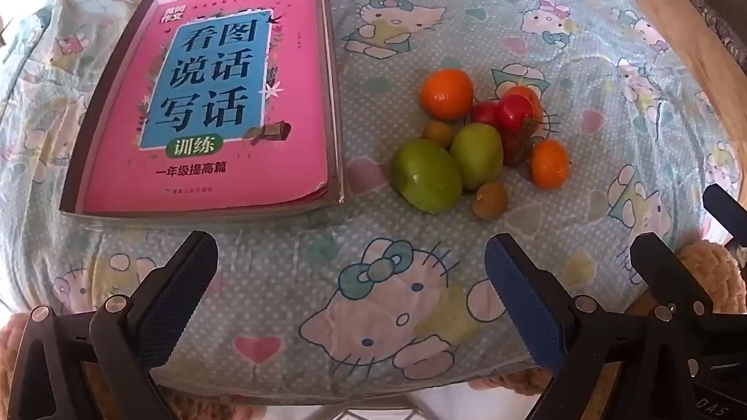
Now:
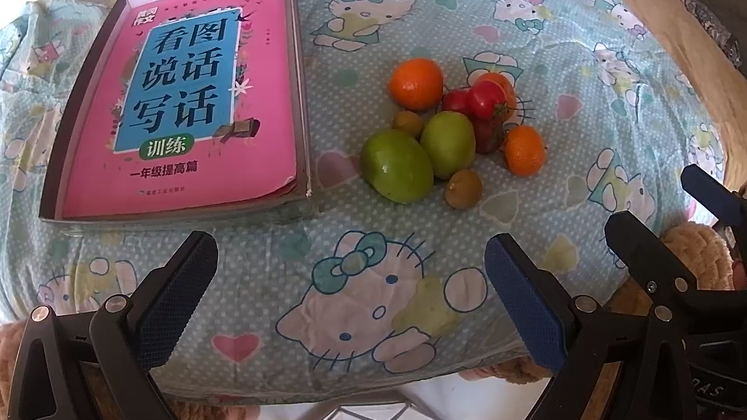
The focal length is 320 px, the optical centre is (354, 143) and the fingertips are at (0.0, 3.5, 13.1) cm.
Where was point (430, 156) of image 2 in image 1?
[459, 167]
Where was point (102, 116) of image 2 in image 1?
[128, 112]
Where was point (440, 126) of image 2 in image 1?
[470, 137]
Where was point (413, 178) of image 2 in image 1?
[442, 188]
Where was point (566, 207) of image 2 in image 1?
[587, 221]
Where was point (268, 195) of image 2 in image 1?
[298, 199]
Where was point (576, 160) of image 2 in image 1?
[598, 175]
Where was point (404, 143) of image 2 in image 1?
[434, 153]
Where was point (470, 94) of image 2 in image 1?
[499, 107]
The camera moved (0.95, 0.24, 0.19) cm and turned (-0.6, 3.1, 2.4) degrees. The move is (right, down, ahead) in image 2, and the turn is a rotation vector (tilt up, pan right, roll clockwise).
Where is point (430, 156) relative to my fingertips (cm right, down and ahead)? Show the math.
Match in image 1: (459, 167)
Lens distortion: too large to triangulate
Depth ≈ 21.5 cm
Right of the camera = (x − centre x) × depth ÷ focal length = (430 − 354) × 21.5 ÷ 320 = 5.1 cm
Down from the camera = (y − centre y) × depth ÷ focal length = (156 − 143) × 21.5 ÷ 320 = 0.9 cm
From the fingertips = (right, down, depth) − fingertips = (5.1, 0.9, 21.5) − (0.0, 3.5, 13.1) = (5.1, -2.6, 8.4) cm
Is that point where the fingertips would close? no
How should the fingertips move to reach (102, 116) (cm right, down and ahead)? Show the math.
Match in image 1: (128, 112)
Lens distortion: too large to triangulate
Depth ≈ 23.0 cm
Right of the camera ≈ -23.5 cm
Down from the camera ≈ -2.5 cm
From the fingertips = (right, down, depth) − fingertips = (-23.5, -2.5, 23.0) − (0.0, 3.5, 13.1) = (-23.5, -6.0, 9.9) cm
Is that point where the fingertips would close? no
